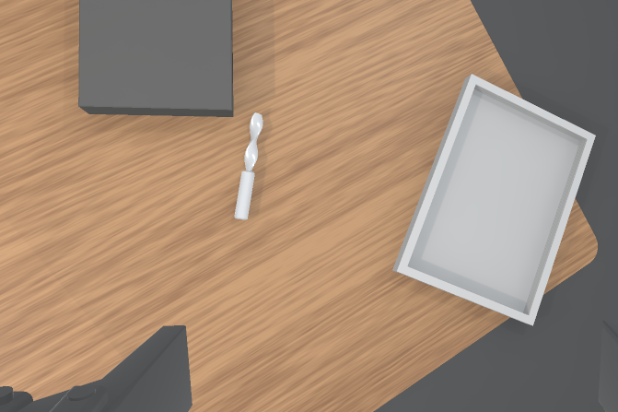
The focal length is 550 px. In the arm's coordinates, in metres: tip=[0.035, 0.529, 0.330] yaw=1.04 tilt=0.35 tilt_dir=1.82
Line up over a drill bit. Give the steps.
Drill bit: at (248, 173)
Spot straight below the gripper: (295, 275)
Gap right in the picture ≈ -0.036 m
Gap up in the picture ≈ 0.077 m
Picture right, in the arm's axes = (cos(yaw), sin(yaw)) = (cos(1.04), sin(1.04)) = (0.506, 0.862)
Picture up, in the arm's axes = (-sin(yaw), cos(yaw)) = (-0.862, 0.506)
Move = gap right × picture right + gap up × picture up = -0.036 × (0.506, 0.862) + 0.077 × (-0.862, 0.506) = (-0.085, 0.008) m
New position = tip + move = (0.035, 0.529) + (-0.085, 0.008) = (-0.050, 0.537) m
Length of the move = √((-0.085)² + 0.008²) = 0.085 m
Lined up before moving (within 0.02 m)? 0.085 ≥ 0.02, so no
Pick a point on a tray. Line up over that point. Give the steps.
Tray: at (495, 201)
Spot straight below the gripper: (295, 275)
Gap right in the picture ≈ 0.167 m
Gap up in the picture ≈ 0.057 m
Picture right, in the arm's axes = (cos(yaw), sin(yaw)) = (cos(1.04), sin(1.04)) = (0.506, 0.862)
Picture up, in the arm's axes = (-sin(yaw), cos(yaw)) = (-0.862, 0.506)
Move = gap right × picture right + gap up × picture up = 0.167 × (0.506, 0.862) + 0.057 × (-0.862, 0.506) = (0.035, 0.173) m
New position = tip + move = (0.035, 0.529) + (0.035, 0.173) = (0.070, 0.702) m
Length of the move = √(0.035² + 0.173²) = 0.177 m
Lined up before moving (within 0.02 m)? 0.177 ≥ 0.02, so no
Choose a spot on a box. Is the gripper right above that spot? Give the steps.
Box: at (155, 44)
Spot straight below the gripper: (295, 275)
Gap right in the picture ≈ -0.098 m
Gap up in the picture ≈ 0.165 m
Picture right, in the arm's axes = (cos(yaw), sin(yaw)) = (cos(1.04), sin(1.04)) = (0.506, 0.862)
Picture up, in the arm's axes = (-sin(yaw), cos(yaw)) = (-0.862, 0.506)
Move = gap right × picture right + gap up × picture up = -0.098 × (0.506, 0.862) + 0.165 × (-0.862, 0.506) = (-0.192, -0.001) m
New position = tip + move = (0.035, 0.529) + (-0.192, -0.001) = (-0.157, 0.528) m
Length of the move = √((-0.192)² + (-0.001)²) = 0.192 m
Lined up (within 0.02 m)? 0.192 ≥ 0.02, so no
